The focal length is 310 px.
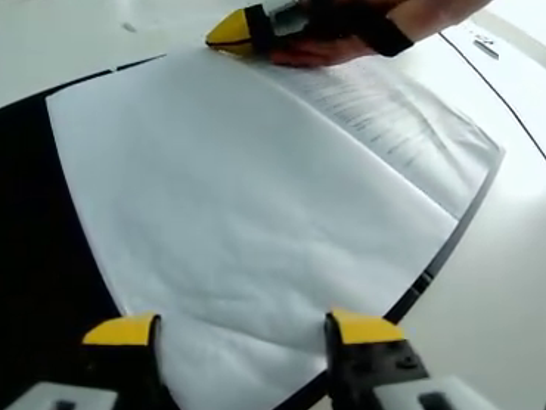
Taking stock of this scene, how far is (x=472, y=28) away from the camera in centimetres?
107.3

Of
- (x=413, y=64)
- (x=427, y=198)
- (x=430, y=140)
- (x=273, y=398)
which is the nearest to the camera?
(x=273, y=398)

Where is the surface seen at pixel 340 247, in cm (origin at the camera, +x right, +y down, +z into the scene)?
(3.6, 2.2, 16.2)

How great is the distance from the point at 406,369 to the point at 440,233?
0.124 m

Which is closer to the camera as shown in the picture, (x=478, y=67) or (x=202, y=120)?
(x=202, y=120)

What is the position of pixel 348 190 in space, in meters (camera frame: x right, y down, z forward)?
(0.047, -0.008, 0.188)

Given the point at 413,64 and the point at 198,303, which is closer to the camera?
the point at 198,303

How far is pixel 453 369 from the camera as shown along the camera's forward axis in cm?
12.5

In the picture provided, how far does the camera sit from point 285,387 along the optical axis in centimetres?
11.3

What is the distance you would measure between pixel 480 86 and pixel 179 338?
564 mm

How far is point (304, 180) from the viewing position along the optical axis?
0.621 ft

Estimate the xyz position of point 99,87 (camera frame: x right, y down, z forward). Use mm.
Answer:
(-156, -104, 235)

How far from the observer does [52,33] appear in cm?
33.8

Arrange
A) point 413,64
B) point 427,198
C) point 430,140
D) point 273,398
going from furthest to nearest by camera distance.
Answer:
point 413,64 > point 430,140 > point 427,198 > point 273,398

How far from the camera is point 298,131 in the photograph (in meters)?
0.219

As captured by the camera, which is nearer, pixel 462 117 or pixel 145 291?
pixel 145 291

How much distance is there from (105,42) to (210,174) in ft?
0.950

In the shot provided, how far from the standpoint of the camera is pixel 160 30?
35.7cm

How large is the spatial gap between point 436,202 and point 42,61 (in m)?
0.432

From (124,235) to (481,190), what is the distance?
270 millimetres

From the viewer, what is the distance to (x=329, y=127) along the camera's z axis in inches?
8.93

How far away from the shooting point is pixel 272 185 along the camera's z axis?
18.4 centimetres

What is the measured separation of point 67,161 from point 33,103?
109 millimetres
